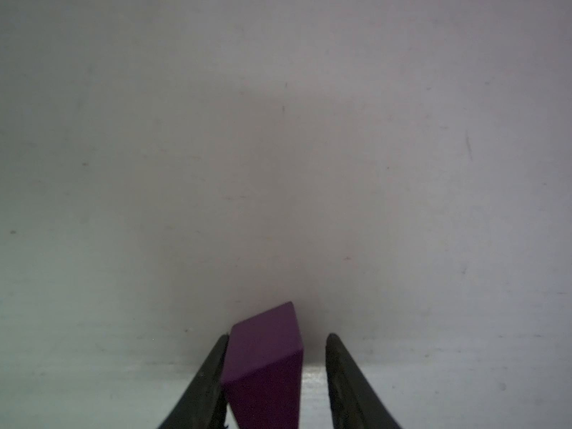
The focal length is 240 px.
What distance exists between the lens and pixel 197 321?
0.10 meters

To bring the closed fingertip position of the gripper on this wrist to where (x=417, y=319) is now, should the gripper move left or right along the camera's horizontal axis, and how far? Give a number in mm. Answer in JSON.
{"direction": "right", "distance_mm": 57}

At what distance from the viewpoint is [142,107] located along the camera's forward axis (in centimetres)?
8.4

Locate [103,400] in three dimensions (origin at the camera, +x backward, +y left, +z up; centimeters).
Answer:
(-9.3, 7.2, -6.8)

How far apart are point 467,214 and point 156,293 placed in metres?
0.13

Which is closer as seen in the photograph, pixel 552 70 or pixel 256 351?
pixel 256 351

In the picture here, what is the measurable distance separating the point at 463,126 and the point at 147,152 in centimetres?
12.0

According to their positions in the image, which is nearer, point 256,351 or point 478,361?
point 256,351

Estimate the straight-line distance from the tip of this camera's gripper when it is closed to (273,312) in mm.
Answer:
14

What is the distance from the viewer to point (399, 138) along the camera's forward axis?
3.67 inches

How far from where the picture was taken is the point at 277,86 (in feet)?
0.29

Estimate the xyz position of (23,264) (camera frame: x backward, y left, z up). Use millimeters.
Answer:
(-85, 95, -17)

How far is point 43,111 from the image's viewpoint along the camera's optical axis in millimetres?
81

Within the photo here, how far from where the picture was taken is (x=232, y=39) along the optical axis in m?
0.09

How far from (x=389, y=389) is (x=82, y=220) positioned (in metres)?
0.14

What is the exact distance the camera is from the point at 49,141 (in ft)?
0.27

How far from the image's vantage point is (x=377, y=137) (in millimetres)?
93

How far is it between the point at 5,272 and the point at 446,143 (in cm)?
17.0

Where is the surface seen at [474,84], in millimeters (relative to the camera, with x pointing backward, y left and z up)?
(-94, -72, 47)

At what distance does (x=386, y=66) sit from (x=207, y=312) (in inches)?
4.41

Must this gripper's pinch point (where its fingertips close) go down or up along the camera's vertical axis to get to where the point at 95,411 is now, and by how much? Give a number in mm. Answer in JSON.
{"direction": "down", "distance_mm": 23}

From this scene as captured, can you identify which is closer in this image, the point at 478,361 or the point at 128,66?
the point at 128,66

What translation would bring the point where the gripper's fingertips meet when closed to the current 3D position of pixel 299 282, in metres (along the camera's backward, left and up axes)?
(-0.001, -0.008, 0.024)

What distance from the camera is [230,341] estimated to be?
8.4 centimetres

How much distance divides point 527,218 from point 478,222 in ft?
0.07
